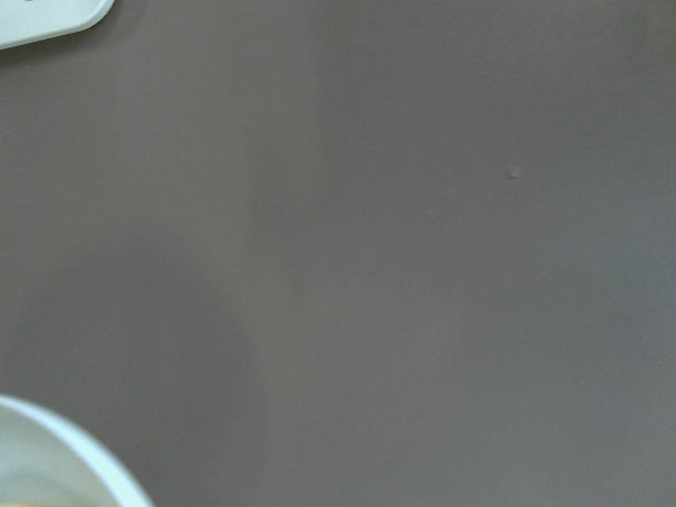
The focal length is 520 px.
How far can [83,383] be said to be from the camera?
0.35m

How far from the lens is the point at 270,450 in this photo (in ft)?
1.01

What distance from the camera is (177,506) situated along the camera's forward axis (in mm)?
324

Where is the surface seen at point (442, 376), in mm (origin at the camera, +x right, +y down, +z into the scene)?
(56, 67, 282)

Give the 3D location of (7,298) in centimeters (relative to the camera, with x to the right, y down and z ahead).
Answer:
(-23.1, 3.1, 36.6)

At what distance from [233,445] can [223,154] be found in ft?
0.58

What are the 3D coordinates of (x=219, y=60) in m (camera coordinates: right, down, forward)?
(-0.074, -0.120, 0.324)

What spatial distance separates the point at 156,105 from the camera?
1.102 feet

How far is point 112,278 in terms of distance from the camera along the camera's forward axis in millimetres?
342

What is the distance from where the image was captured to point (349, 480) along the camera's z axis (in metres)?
0.29

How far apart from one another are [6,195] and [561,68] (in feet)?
1.21

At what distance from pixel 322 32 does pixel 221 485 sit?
0.911 ft

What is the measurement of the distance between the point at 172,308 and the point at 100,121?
0.14m

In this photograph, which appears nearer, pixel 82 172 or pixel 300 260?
pixel 300 260

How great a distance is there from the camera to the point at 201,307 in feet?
1.06

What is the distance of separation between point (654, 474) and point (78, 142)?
38.9 centimetres

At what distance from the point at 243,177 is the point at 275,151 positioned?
2.5 cm

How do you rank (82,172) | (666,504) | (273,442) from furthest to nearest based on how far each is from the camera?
(82,172) > (273,442) > (666,504)

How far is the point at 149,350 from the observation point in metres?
0.33

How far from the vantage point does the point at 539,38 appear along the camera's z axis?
27.2 centimetres

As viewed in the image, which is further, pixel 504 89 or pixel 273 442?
pixel 273 442

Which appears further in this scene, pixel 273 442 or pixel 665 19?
pixel 273 442

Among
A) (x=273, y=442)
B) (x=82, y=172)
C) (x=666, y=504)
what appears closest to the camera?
(x=666, y=504)
